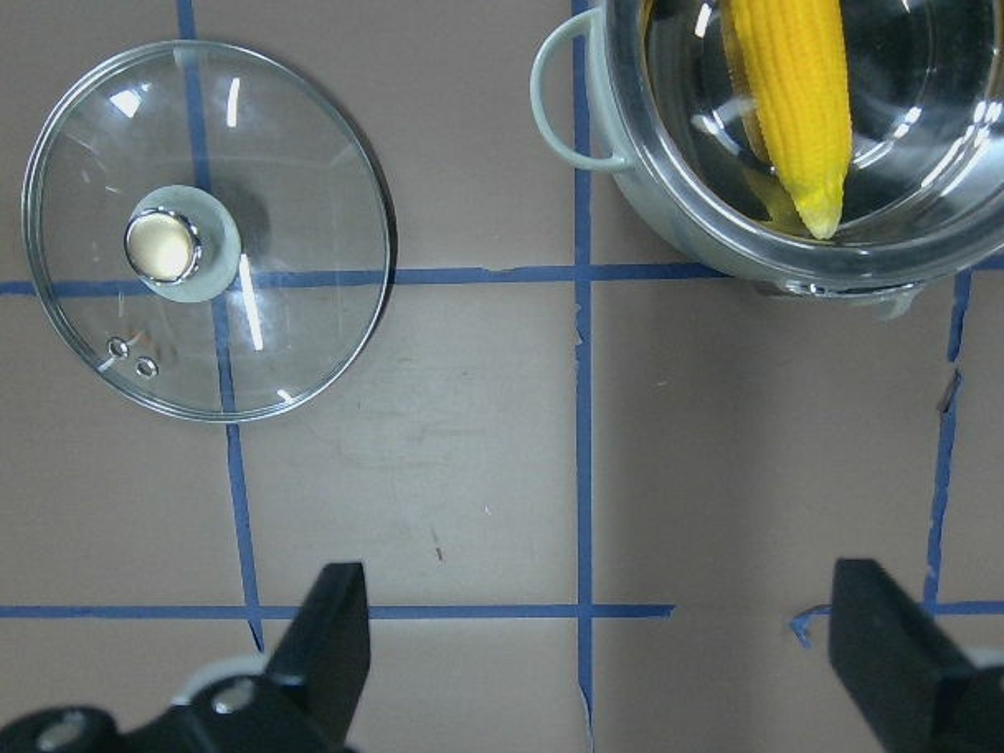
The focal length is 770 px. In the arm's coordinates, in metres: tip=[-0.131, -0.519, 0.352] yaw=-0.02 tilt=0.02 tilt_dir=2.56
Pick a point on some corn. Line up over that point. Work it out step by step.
Corn: at (791, 99)
Spot straight below the gripper: (580, 348)
Gap right in the picture: about 0.103 m
Gap up in the picture: about 0.135 m
Picture right, in the arm's axes = (cos(yaw), sin(yaw)) = (cos(-0.02), sin(-0.02)) = (1.000, -0.020)
Picture up, in the arm's axes = (-sin(yaw), cos(yaw)) = (0.020, 1.000)
Move = gap right * picture right + gap up * picture up = 0.103 * (1.000, -0.020) + 0.135 * (0.020, 1.000) = (0.106, 0.133) m
Goal = tip + move = (-0.131, -0.519) + (0.106, 0.133) = (-0.025, -0.386) m
Distance to move = sqrt(0.106^2 + 0.133^2) = 0.170 m
Lined up before the move (within 0.02 m)? 0.170 >= 0.02, so no
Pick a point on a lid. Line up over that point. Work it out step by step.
Lid: at (283, 314)
Spot straight below the gripper: (580, 348)
Gap right in the picture: about -0.194 m
Gap up in the picture: about 0.024 m
Picture right, in the arm's axes = (cos(yaw), sin(yaw)) = (cos(-0.02), sin(-0.02)) = (1.000, -0.020)
Picture up, in the arm's axes = (-sin(yaw), cos(yaw)) = (0.020, 1.000)
Move = gap right * picture right + gap up * picture up = -0.194 * (1.000, -0.020) + 0.024 * (0.020, 1.000) = (-0.194, 0.028) m
Goal = tip + move = (-0.131, -0.519) + (-0.194, 0.028) = (-0.325, -0.491) m
Distance to move = sqrt((-0.194)^2 + 0.028^2) = 0.196 m
Lined up before the move (within 0.02 m)? 0.196 >= 0.02, so no
